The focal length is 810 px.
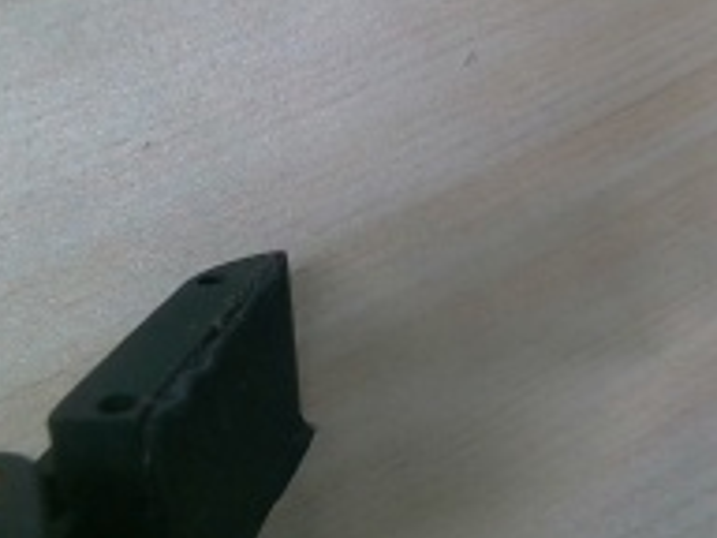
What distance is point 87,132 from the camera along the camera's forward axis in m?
0.110

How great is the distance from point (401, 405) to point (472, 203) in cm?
3.0

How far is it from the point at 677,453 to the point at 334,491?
5.1 cm

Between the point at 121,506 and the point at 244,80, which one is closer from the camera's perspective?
the point at 121,506

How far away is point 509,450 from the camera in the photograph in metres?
0.114

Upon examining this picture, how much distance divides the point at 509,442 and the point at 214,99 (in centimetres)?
6.2

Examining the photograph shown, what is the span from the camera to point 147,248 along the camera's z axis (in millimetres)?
111

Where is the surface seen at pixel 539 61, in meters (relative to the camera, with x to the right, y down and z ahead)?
(0.027, -0.030, 0.116)

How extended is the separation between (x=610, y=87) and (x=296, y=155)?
47 millimetres

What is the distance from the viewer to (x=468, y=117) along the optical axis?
0.115 metres

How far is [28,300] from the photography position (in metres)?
0.109

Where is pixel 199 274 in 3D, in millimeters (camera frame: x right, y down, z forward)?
(-18, 1, 102)

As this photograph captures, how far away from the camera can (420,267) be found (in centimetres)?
11.4

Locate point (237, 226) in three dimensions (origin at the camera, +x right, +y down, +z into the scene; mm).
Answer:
(-15, -6, 112)

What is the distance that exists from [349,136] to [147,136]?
0.026 meters

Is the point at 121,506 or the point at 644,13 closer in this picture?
the point at 121,506

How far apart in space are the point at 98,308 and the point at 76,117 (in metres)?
0.024

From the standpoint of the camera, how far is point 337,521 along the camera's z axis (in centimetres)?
11.2

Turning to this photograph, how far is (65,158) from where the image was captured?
11.0cm

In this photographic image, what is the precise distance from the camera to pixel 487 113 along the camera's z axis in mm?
115

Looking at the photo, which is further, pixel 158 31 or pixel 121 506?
pixel 158 31
